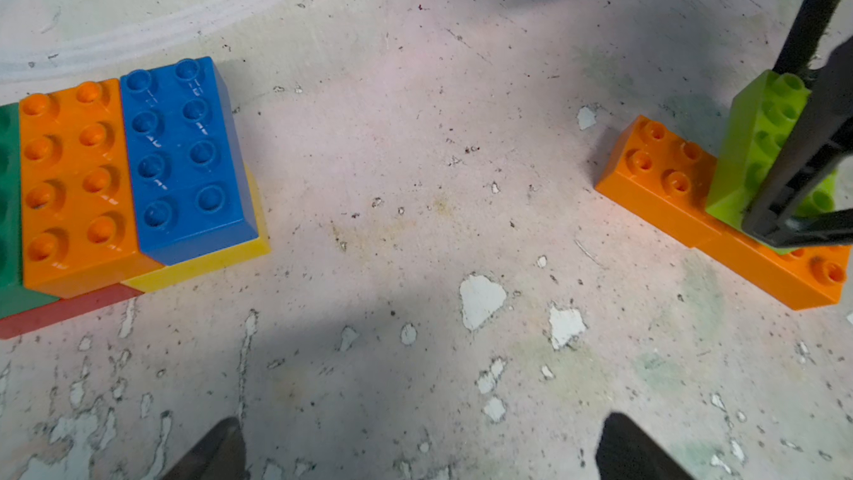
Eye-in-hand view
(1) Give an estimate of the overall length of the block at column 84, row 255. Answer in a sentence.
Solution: The longest measurement of the block at column 84, row 255 is around 2.5 inches.
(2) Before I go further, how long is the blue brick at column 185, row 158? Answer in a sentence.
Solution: From one end to the other, the blue brick at column 185, row 158 is roughly 2.6 inches.
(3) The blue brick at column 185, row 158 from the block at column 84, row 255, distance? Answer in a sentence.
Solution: Taking depth into account, the blue brick at column 185, row 158 and the block at column 84, row 255 are 1.5 inches apart.
